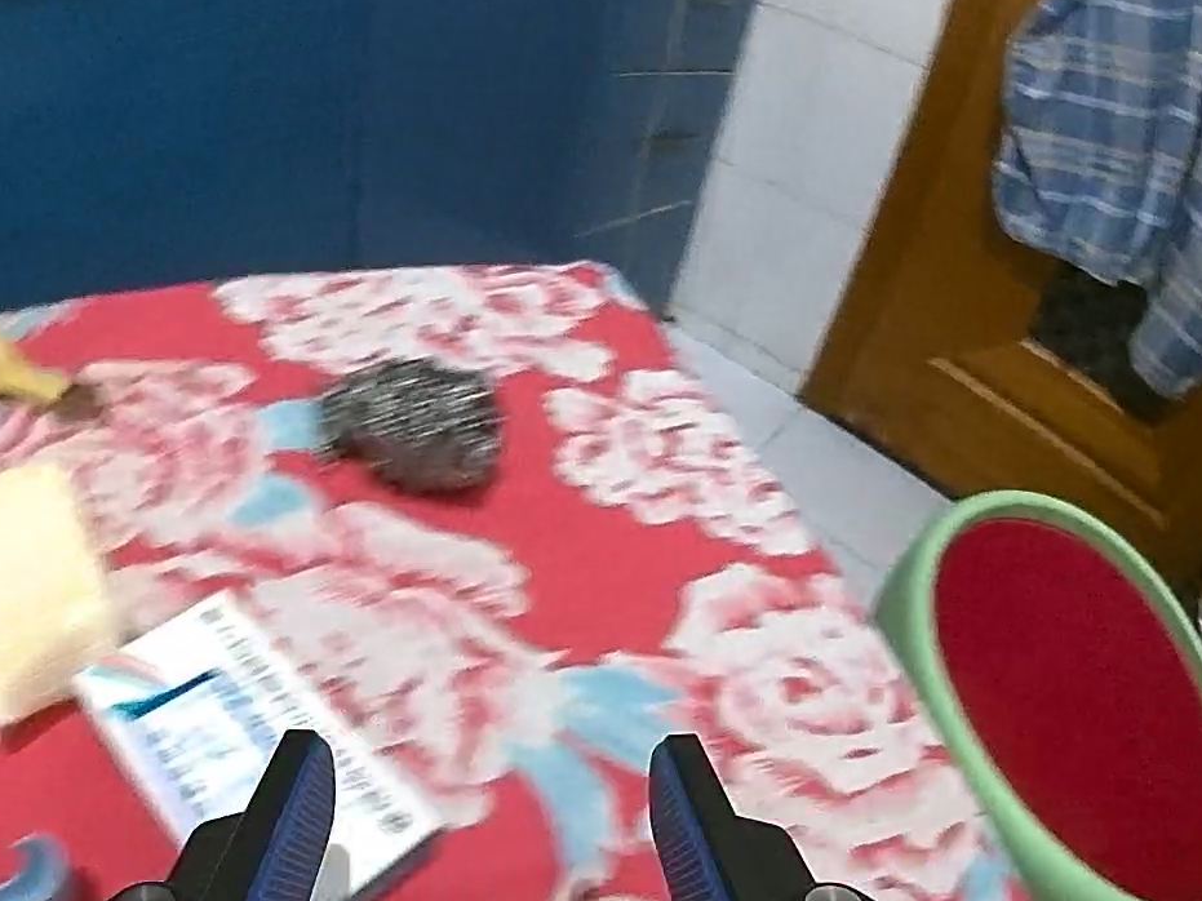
> The arm nudges the yellow sponge directly toward the steel scourer. In which image direction does the yellow sponge move, left or right?
right
> Is the yellow sponge's center x pixel coordinate less than the steel scourer's?
yes
> Reading the picture as a north-up map, is the yellow sponge further south than the steel scourer?
yes
